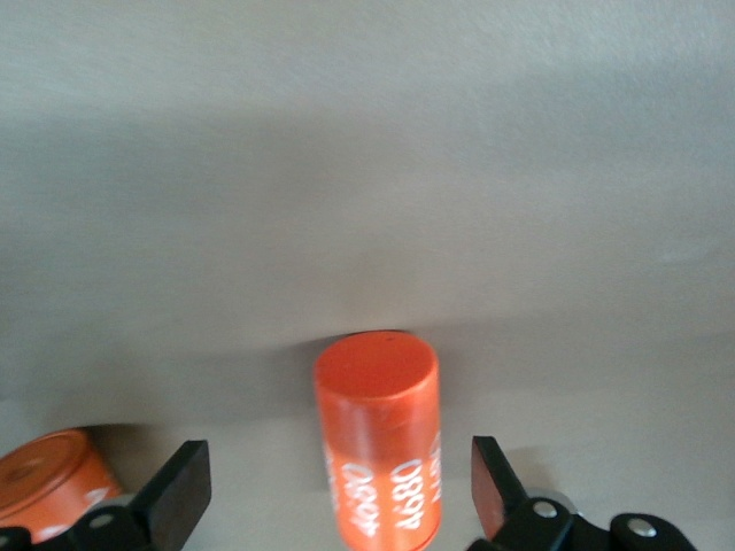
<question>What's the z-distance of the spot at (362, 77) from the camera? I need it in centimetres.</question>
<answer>about 14.7 cm</answer>
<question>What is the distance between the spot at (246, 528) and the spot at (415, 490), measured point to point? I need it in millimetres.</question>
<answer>about 110 mm</answer>
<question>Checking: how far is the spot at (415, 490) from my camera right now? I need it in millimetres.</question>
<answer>about 166 mm</answer>
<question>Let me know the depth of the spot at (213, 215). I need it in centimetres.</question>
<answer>about 16.3 cm</answer>
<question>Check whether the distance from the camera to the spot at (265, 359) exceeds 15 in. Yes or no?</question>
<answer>no</answer>
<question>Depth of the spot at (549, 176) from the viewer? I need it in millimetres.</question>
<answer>about 162 mm</answer>
